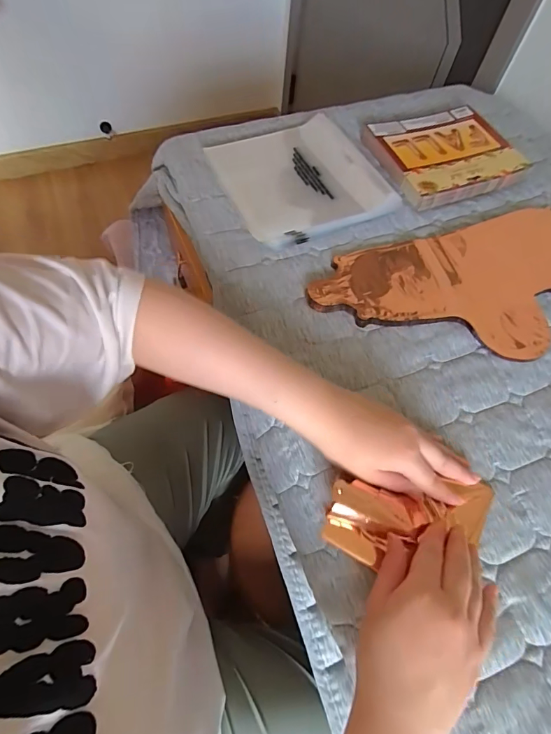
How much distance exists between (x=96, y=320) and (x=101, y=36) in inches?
54.60

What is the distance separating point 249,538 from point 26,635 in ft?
1.545

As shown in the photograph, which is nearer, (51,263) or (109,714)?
(109,714)

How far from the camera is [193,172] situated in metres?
0.565

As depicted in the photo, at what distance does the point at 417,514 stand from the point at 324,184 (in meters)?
0.434

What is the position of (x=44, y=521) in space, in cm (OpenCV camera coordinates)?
(-14.9, 10.0, 26.2)

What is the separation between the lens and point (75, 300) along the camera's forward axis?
1.085 ft

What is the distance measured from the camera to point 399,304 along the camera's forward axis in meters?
0.485

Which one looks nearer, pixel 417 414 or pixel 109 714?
pixel 109 714

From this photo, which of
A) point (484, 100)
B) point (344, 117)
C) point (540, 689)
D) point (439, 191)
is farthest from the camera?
point (484, 100)

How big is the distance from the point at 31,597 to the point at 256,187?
1.676 ft

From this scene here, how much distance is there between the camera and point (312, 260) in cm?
51.7

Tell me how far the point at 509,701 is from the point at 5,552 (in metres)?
0.379

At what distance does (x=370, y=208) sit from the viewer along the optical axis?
0.534m

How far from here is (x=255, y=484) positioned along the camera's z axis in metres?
0.532

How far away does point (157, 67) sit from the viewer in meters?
1.351

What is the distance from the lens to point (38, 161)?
1.411 m

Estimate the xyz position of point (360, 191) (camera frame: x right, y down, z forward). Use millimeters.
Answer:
(114, -235, 546)

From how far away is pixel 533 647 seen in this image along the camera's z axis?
0.337 meters

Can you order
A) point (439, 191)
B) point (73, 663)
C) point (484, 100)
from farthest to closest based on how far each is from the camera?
point (484, 100)
point (439, 191)
point (73, 663)

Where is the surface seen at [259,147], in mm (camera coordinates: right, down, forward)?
(-24, -319, 589)

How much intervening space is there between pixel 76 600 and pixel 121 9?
1.482 m

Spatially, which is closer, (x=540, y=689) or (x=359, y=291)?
(x=540, y=689)
